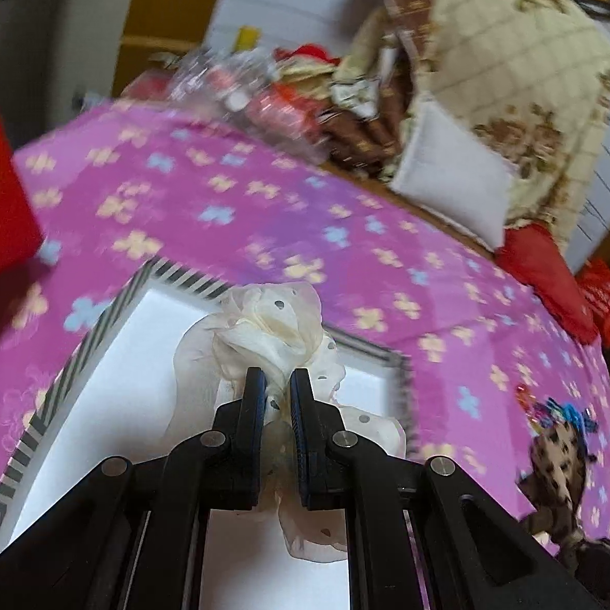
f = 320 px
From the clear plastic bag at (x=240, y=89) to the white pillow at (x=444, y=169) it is 579mm.
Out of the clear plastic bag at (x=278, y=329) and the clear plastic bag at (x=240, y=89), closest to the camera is the clear plastic bag at (x=278, y=329).
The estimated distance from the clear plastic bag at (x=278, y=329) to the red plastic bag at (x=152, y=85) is 779mm.
